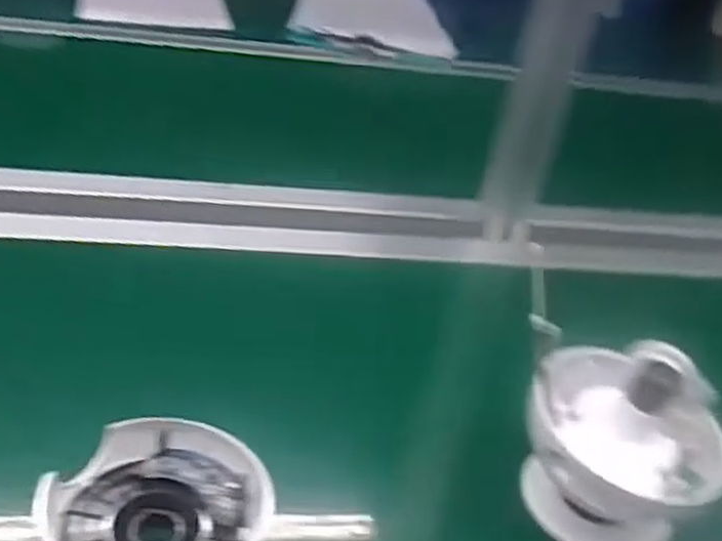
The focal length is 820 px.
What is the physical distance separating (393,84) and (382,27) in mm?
114

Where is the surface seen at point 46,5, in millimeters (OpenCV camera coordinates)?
(-493, -416, 1285)

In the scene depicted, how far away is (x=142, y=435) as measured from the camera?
1.529 ft

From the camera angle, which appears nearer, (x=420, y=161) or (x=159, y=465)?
(x=159, y=465)

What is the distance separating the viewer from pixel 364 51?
1.209 m

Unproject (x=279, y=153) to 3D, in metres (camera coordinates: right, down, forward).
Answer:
(-0.128, -0.184, 1.286)

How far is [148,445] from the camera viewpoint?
0.467m

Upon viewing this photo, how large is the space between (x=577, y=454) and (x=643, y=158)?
3.149 ft

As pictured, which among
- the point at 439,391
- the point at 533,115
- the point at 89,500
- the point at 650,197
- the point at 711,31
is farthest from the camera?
the point at 711,31

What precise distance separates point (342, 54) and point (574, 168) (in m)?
0.431

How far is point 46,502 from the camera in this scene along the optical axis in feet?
1.343

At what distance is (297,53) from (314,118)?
10.3cm

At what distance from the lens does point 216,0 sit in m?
1.272

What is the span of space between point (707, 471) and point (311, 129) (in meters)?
0.908

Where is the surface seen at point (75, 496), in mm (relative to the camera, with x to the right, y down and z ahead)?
(-159, 126, 447)

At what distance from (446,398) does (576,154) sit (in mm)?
555

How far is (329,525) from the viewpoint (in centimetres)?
48.3

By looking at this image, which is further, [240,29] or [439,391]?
[240,29]

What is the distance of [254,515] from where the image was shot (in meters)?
0.432

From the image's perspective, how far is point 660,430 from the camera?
0.489 meters

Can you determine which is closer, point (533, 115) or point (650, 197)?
point (533, 115)

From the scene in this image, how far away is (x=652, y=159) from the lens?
131.9cm

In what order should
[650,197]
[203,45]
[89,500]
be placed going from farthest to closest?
[650,197] → [203,45] → [89,500]
